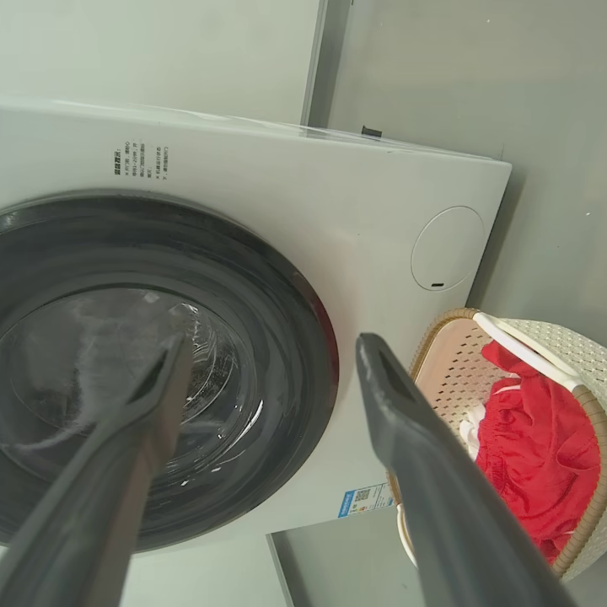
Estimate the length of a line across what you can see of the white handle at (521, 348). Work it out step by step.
Physical size ~ 10.2 cm
Opposite edges: (474, 316), (576, 386)
Apparent size = sqrt((576 - 474)**2 + (386 - 316)**2) = 124 px
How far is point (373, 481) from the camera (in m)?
0.685
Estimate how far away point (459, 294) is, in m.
0.534
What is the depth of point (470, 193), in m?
0.470
